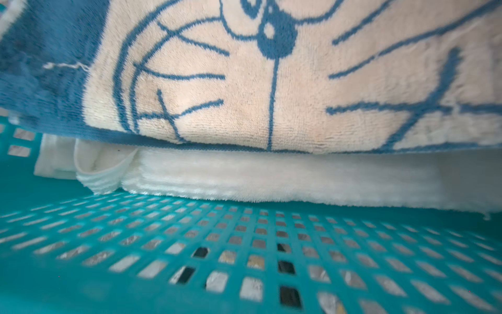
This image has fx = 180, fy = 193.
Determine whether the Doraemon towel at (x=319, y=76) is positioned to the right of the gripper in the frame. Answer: Yep
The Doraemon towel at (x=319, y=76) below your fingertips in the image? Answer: Nope
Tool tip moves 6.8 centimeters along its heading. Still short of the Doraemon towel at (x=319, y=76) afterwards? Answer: Nope
